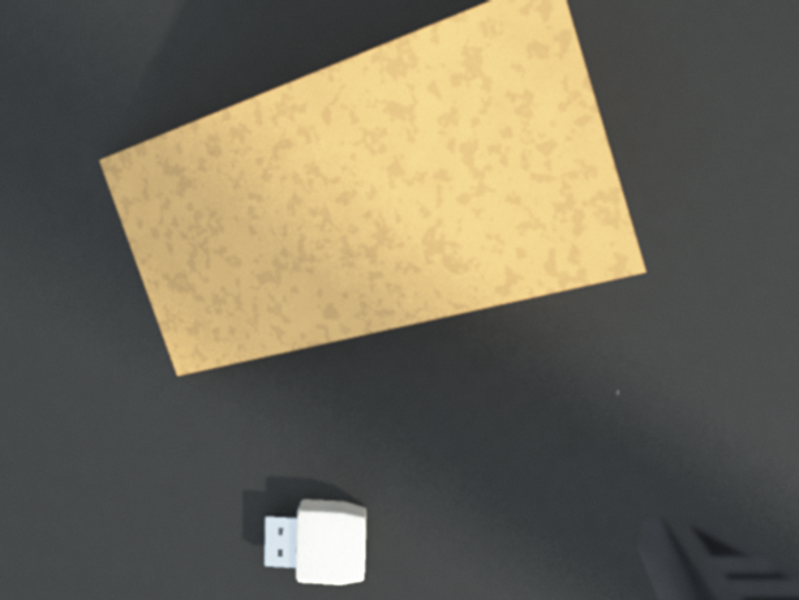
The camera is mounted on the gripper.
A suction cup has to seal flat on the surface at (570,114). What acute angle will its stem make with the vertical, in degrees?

around 26°

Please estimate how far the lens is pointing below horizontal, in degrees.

around 81°

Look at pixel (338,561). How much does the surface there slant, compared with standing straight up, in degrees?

around 89°

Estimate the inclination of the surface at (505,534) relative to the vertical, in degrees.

around 90°

